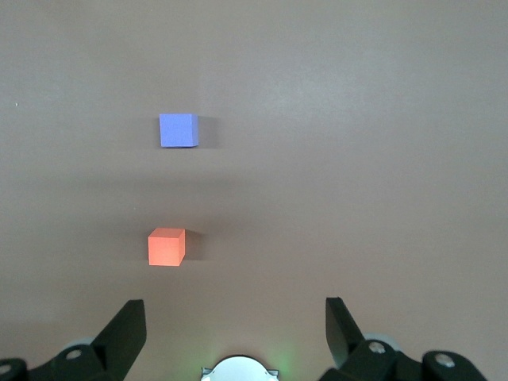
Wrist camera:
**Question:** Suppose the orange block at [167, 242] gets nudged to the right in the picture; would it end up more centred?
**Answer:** yes

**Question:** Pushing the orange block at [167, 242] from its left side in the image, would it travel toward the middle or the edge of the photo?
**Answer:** the middle

